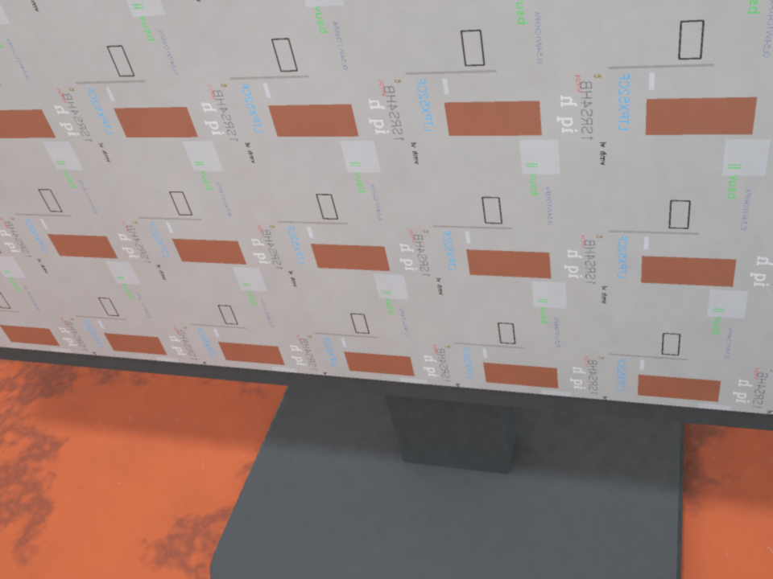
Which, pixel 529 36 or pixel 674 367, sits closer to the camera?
pixel 529 36

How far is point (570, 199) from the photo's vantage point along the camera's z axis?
0.288 meters

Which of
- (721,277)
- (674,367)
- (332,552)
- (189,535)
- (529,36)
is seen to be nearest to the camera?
(529,36)

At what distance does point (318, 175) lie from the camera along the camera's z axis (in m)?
0.310

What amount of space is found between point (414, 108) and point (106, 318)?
20.3 cm

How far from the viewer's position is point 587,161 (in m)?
0.276

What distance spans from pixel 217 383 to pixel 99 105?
244 millimetres

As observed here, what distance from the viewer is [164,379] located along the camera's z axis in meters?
0.534

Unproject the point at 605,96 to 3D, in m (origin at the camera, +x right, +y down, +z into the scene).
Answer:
(0.066, -0.059, 0.258)

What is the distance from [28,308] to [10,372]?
0.171m

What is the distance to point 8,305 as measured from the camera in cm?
42.0

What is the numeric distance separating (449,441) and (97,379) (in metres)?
0.250

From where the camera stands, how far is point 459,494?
42.3 cm

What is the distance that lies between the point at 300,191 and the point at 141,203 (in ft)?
0.236

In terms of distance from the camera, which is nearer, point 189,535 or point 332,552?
point 332,552

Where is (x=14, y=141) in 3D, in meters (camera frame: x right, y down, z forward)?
(-0.148, -0.059, 0.339)

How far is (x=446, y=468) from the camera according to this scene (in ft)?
1.429

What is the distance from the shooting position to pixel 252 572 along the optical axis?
411mm

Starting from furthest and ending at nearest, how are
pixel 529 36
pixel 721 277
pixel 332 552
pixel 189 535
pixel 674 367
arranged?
pixel 189 535 → pixel 332 552 → pixel 674 367 → pixel 721 277 → pixel 529 36

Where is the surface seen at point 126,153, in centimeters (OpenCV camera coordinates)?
(-10.0, -5.2, 32.8)

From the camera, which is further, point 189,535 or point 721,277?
point 189,535

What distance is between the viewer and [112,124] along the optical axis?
1.046 feet

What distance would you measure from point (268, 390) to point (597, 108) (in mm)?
306
